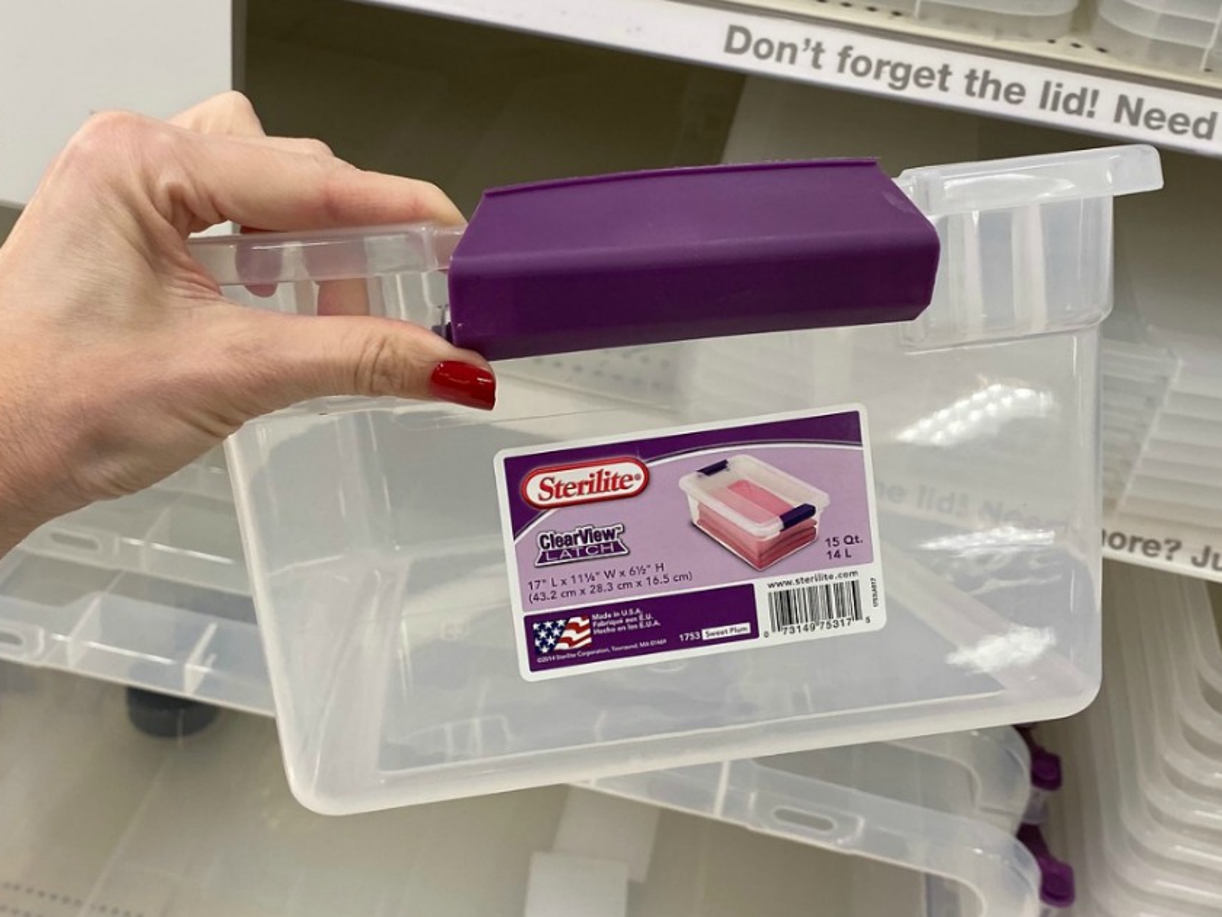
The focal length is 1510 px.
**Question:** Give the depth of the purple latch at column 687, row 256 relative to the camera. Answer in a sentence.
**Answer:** It's roughly 384 mm from the lens.

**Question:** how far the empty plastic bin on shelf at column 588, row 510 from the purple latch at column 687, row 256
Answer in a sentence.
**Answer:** It comes to 100 mm.

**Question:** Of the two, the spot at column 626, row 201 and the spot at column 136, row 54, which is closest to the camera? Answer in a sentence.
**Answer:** That's the spot at column 626, row 201.

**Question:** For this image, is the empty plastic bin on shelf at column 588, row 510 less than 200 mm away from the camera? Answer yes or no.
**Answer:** no

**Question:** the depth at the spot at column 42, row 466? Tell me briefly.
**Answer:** Roughly 416 mm.

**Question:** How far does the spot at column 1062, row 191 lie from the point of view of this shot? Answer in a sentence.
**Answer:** I'd estimate 422 mm.

